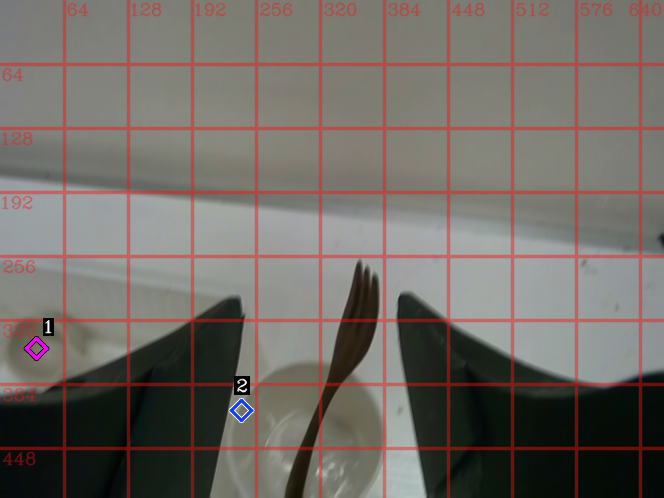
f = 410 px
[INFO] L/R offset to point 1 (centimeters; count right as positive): -20.3
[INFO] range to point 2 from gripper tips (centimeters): 9.3
